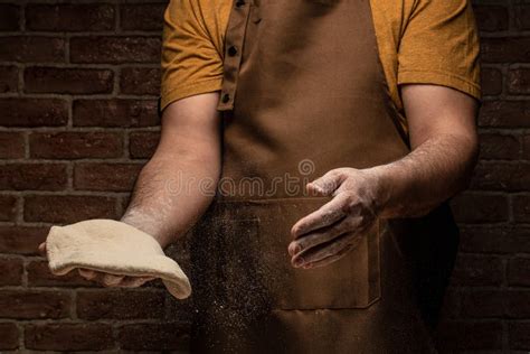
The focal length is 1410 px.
What's the depth to the floured dough in cm? Just the number.
Answer:
211
